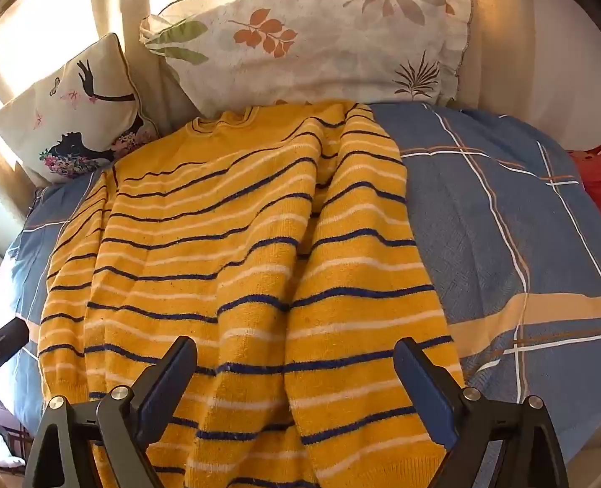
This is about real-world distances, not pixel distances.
### How far is the point at (442, 203) located from the point at (428, 229)? Reply in plain English.
Best guess: 3.7 cm.

### How far is the point at (350, 272) located from the point at (243, 404)? Reply in plain English.
Best guess: 9.7 cm.

### How far is the point at (333, 377) located from the point at (466, 344)? Reply in plain English.
Best guess: 9.8 cm.

### Figure out the depth difference between the point at (428, 229) and the closer point at (466, 344)
Reply in plain English.
It's 5.8 cm farther away.

### How far into the scene is the point at (243, 404), counting from the camera? Reply in plain English.
It's 11.2 cm away.

